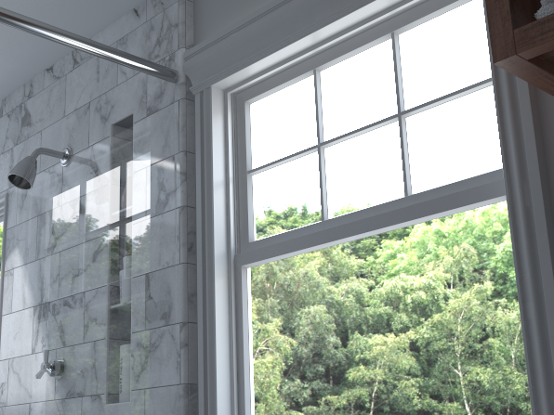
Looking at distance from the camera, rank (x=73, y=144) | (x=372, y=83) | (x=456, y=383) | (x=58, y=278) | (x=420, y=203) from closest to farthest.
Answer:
(x=420, y=203), (x=372, y=83), (x=58, y=278), (x=73, y=144), (x=456, y=383)

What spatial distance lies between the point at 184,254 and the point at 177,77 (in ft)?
1.75

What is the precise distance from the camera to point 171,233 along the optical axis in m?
5.93

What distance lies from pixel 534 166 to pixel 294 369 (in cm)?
1300

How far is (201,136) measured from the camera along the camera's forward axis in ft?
7.54

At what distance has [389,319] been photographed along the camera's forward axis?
1423cm

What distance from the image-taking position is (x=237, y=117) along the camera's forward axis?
2.34 metres

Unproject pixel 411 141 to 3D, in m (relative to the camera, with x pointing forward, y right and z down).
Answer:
(15.53, 2.49, -1.22)

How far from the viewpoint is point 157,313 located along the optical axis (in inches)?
217

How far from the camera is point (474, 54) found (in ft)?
11.8

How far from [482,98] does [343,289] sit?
37.2ft

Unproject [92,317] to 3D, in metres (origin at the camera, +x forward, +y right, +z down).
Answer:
(5.40, -1.22, 0.73)

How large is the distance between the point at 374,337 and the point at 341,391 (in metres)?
1.07

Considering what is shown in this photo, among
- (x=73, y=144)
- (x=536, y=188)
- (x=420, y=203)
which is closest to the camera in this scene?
(x=536, y=188)

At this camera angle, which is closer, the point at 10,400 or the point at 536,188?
the point at 536,188

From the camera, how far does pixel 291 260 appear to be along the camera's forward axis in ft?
49.4

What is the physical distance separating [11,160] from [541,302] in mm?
5351

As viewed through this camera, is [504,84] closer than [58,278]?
Yes

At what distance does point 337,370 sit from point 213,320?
484 inches

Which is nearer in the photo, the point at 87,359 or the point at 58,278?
the point at 87,359

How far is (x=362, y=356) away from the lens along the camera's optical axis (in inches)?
554

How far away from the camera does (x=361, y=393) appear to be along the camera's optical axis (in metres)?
13.8

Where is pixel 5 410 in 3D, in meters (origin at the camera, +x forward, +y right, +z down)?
(5.01, -1.68, 1.26)
